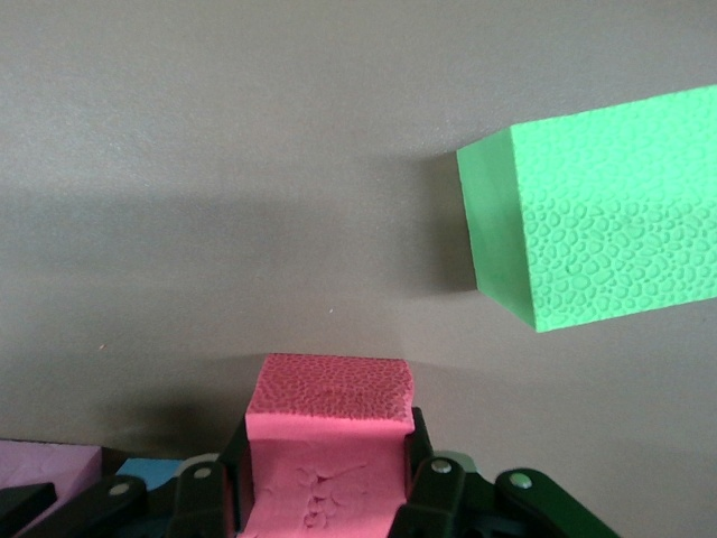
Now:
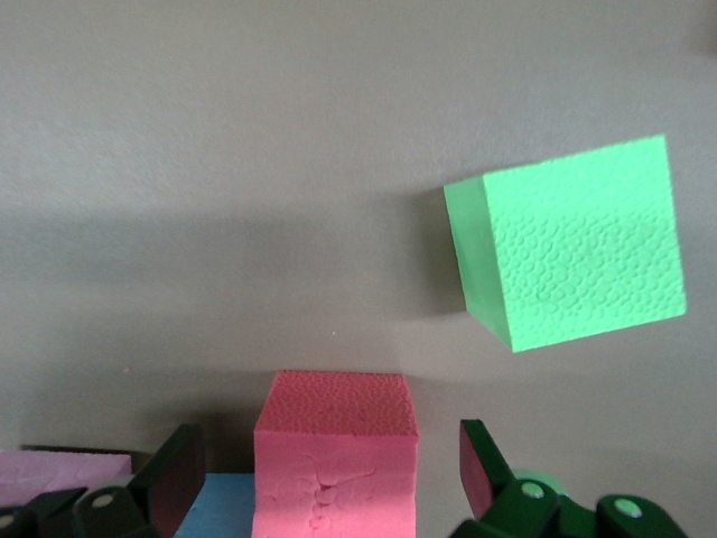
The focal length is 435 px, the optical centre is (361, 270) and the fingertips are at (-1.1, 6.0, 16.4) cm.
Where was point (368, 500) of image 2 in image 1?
[363, 495]
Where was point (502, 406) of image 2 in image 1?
[512, 393]
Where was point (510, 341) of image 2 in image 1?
[533, 319]
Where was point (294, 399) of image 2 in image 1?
[288, 382]
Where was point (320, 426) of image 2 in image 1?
[318, 409]
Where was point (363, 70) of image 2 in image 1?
[370, 15]
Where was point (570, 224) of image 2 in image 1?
[608, 187]
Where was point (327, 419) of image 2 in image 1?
[324, 403]
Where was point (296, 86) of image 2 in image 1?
[294, 32]
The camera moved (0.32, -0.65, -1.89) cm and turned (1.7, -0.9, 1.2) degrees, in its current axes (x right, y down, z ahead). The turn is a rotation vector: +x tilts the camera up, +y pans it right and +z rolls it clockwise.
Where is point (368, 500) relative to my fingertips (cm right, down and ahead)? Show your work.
Same point in image 1: (363, 495)
Lens distortion: small
Corrected for the turn = (363, 495) rotated by (-1.7, 0.9, -1.2) degrees = (375, 512)
Shift in y = 512 - 500 = 12 px
Pixels from centre = 512 - 270 = 242 px
Depth = (focal length · move down - pixels from centre · move ahead) / shift = (435 · (-0.65) - 242 · (-1.89)) / 12 = (-282.75 - (-457.38)) / 12 = 174.63 / 12 = 14.6 cm
Right of the camera = (x - centre x) · depth / focal length = (368 - 361) · 14.6 / 435 = 0.2 cm
Down from the camera = (y - centre y) · depth / focal length = (500 - 270) · 14.6 / 435 = 7.7 cm
From the fingertips = (right, down, depth) - fingertips = (0.2, 7.7, 14.6) - (-1.1, 6.0, 16.4) = (1.3, 1.7, -1.8) cm
Between the fingers? maybe
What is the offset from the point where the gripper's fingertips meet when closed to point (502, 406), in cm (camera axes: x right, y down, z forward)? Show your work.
Same point in image 1: (512, 393)
Lens distortion: small
Corrected for the turn = (512, 393) rotated by (-1.7, 0.9, -1.2) degrees = (524, 404)
Shift in x = 524 - 502 = 22 px
Pixels from centre = 524 - 361 = 163 px
Depth = (focal length · move right - pixels from centre · move ahead) / shift = (435 · 0.32 - 163 · (-1.89)) / 22 = (139.2 - (-308.07)) / 22 = 447.27 / 22 = 20.3 cm
Right of the camera = (x - centre x) · depth / focal length = (502 - 361) · 20.3 / 435 = 6.6 cm
Down from the camera = (y - centre y) · depth / focal length = (406 - 270) · 20.3 / 435 = 6.3 cm
From the fingertips = (right, down, depth) - fingertips = (6.6, 6.3, 20.3) - (-1.1, 6.0, 16.4) = (7.7, 0.3, 3.9) cm
Between the fingers? no
